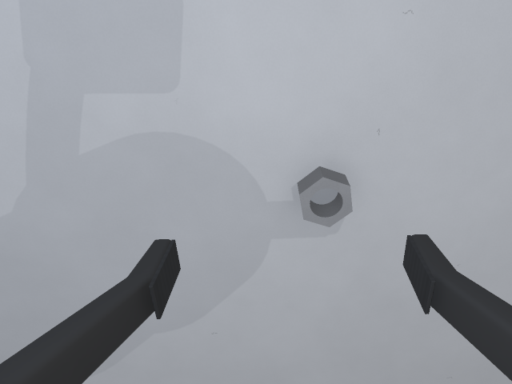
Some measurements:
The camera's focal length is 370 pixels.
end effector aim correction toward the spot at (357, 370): right 5.0 centimeters, then down 16.9 centimeters
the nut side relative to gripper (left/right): right
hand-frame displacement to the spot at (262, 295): left 1.7 centimeters, then down 9.3 centimeters, then forward 8.2 centimeters
